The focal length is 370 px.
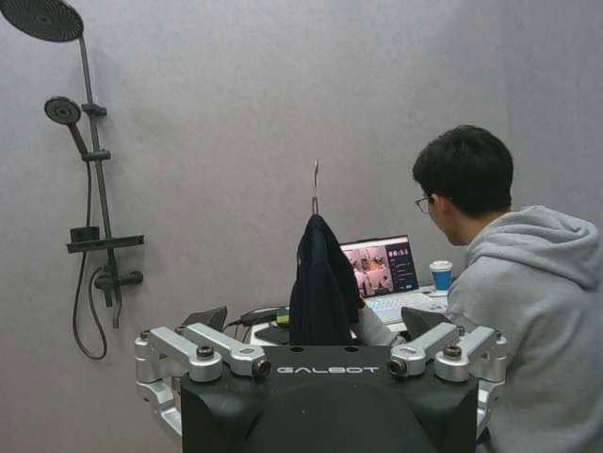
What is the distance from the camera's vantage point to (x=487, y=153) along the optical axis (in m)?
0.783

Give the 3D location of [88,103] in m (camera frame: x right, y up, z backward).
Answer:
(-0.853, 0.512, -1.489)

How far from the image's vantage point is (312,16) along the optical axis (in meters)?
1.626

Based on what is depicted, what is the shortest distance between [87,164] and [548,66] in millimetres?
1918

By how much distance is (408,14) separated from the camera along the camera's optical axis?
1.657 meters

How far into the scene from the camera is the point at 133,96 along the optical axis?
158.5 centimetres

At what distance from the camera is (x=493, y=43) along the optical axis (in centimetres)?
169.5

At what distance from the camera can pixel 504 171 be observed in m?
0.785

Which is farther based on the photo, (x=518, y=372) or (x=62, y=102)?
(x=62, y=102)

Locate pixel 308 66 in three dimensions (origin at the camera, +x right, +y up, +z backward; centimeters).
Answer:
(4.7, 72.2, -163.5)

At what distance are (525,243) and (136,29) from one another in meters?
1.679

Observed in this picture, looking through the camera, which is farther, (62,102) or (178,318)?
(178,318)

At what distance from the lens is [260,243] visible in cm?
165.5

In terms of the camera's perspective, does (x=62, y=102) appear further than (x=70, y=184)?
No

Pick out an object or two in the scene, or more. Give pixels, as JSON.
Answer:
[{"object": "garment", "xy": [322, 284]}]

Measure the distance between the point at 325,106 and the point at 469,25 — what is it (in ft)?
2.525

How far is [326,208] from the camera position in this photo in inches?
65.29

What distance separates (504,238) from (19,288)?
184.2cm
